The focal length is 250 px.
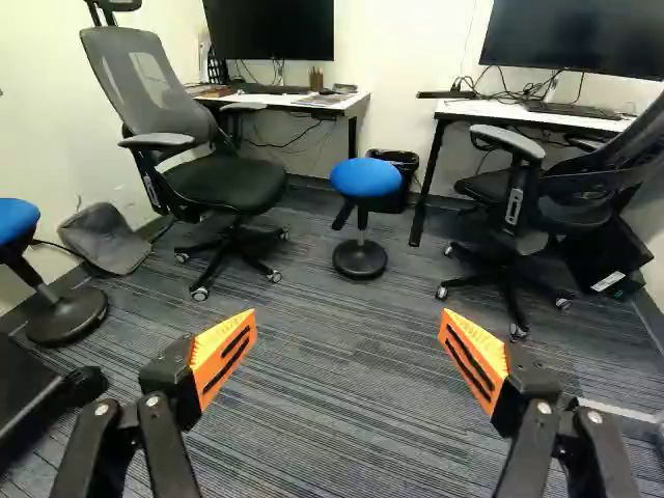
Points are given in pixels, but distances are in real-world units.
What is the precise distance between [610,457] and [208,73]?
2.425 m

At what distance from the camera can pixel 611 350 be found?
107.8 cm

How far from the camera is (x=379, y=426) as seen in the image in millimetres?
866

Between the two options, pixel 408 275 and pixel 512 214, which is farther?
pixel 408 275

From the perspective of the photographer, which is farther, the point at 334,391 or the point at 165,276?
the point at 165,276

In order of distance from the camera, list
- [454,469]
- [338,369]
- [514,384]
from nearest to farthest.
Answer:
[514,384], [454,469], [338,369]

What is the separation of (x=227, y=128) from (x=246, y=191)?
0.523m

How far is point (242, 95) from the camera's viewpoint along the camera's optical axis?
5.043 ft

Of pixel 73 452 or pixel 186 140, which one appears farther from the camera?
pixel 186 140

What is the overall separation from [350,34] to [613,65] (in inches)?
54.47

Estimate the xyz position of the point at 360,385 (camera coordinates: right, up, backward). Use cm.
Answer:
(7.8, -49.7, -97.2)

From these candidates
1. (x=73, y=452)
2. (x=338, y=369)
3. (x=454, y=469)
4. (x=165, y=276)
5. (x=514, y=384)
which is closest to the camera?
(x=73, y=452)

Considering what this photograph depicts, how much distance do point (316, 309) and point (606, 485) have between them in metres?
1.208

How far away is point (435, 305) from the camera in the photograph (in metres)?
1.272

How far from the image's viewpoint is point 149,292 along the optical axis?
4.334ft

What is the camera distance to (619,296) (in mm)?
1283

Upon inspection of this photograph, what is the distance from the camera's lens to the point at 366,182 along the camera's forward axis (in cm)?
103.6

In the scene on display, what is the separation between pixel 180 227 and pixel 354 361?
1.566 meters

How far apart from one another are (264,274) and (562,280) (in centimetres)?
172.8

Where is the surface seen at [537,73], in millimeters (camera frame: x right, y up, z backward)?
(1072, 1012, -1310)

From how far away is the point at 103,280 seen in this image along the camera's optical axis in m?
1.376

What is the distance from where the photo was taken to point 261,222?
182.6 cm

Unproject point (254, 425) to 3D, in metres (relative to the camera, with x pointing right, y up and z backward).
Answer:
(-0.304, -0.589, -0.868)
